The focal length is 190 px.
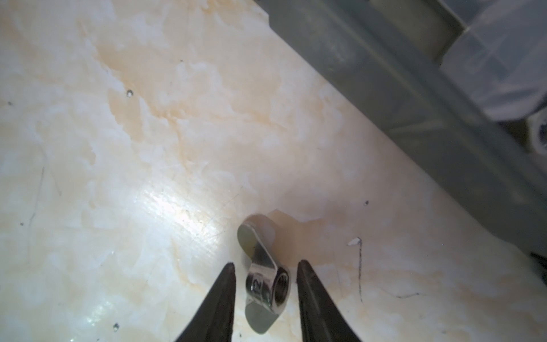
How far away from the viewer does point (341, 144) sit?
0.333 ft

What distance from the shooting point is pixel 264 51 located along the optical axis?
0.099 metres

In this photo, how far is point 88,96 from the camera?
102 mm

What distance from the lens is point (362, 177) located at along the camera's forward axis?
0.103 m

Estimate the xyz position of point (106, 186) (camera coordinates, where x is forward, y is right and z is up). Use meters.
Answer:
(0.106, -0.089, -0.010)

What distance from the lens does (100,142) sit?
10.4 centimetres

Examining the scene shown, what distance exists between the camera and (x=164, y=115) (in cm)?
10.2

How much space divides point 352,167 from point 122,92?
129mm

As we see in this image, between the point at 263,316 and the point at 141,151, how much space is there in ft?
0.352

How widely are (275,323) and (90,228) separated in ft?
0.380

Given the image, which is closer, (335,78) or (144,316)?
(335,78)

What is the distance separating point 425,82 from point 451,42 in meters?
0.073

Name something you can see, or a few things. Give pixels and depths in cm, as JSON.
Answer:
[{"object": "silver wing nut", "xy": [265, 281], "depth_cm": 8.6}]

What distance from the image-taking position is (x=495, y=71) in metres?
0.096

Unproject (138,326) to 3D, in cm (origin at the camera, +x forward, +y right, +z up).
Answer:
(11.1, -7.5, -8.6)

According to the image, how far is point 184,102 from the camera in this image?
102 mm
